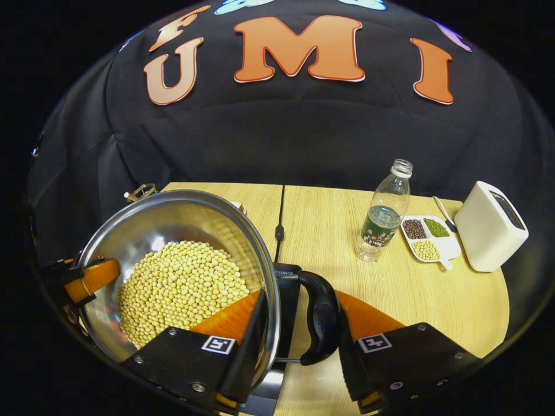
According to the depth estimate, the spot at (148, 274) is 0.19 metres from the camera.
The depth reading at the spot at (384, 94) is 0.33 metres.
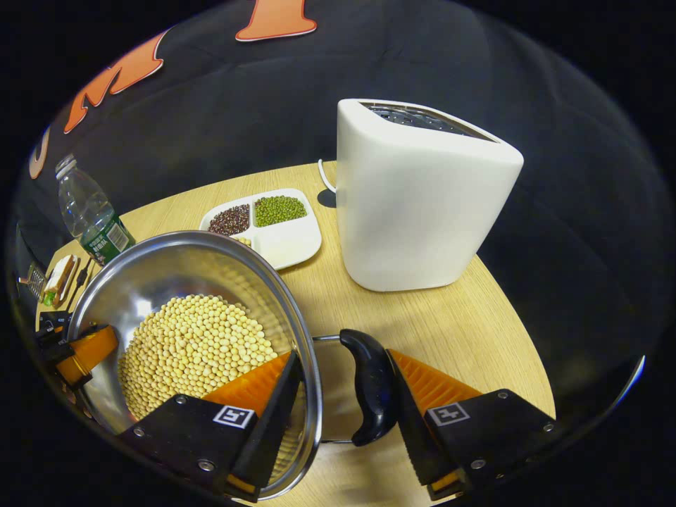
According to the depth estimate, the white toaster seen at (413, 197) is 0.13 metres from the camera.
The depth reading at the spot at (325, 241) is 0.27 metres.
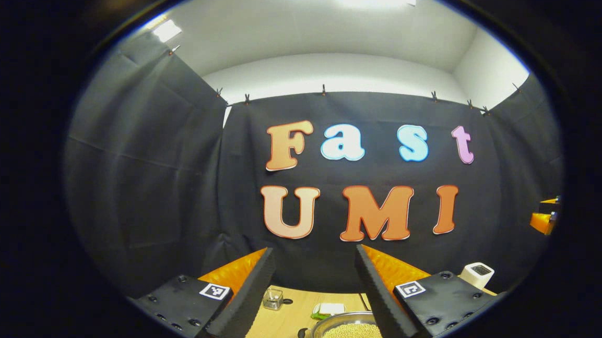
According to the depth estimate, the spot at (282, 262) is 0.75 metres from the camera.
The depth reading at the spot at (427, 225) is 0.58 metres.
